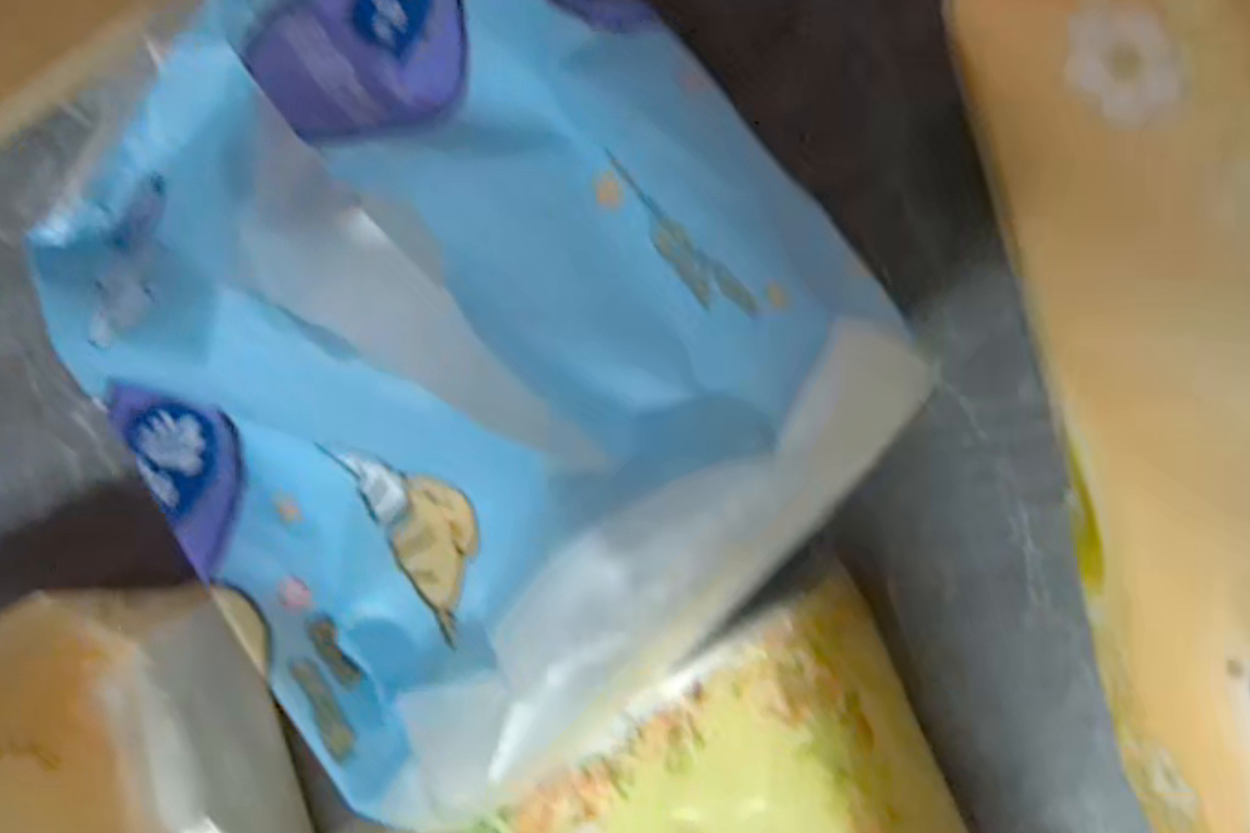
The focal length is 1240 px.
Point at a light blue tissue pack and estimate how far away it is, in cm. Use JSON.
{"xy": [497, 366], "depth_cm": 17.0}
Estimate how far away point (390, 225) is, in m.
0.18
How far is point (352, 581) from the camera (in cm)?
18.0
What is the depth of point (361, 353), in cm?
17.5
